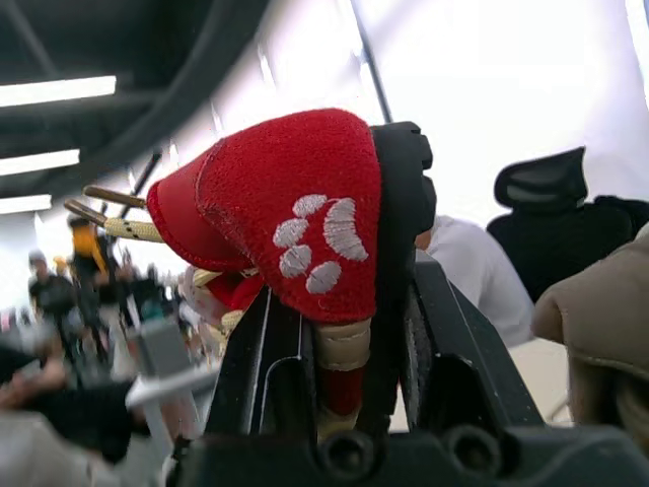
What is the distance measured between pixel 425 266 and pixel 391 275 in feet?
0.04

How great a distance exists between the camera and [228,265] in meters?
0.09

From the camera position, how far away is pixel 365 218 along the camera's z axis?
6.3 centimetres

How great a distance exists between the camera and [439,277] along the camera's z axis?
0.08 m

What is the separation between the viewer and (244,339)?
0.07 meters

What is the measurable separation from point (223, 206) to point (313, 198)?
0.02m

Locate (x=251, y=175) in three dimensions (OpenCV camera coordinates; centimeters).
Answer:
(-1.3, -1.2, 6.8)

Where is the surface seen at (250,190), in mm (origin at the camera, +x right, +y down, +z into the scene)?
(-13, -9, 68)

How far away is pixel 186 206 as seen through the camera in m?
0.09

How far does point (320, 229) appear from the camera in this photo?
0.06 metres

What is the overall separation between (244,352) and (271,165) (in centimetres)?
3.1

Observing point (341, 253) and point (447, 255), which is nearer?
point (341, 253)

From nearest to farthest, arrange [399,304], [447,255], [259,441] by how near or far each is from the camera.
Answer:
1. [259,441]
2. [399,304]
3. [447,255]

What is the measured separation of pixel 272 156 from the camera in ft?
0.22

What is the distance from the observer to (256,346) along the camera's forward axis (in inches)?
2.47

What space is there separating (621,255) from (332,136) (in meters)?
0.19

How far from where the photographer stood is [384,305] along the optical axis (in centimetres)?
7.4

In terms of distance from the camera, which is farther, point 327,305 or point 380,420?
point 380,420

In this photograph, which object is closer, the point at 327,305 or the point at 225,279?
the point at 327,305

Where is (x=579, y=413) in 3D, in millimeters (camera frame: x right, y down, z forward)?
(137, 92, 211)

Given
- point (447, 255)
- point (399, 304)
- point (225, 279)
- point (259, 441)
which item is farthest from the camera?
point (447, 255)

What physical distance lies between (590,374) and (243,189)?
0.710 ft
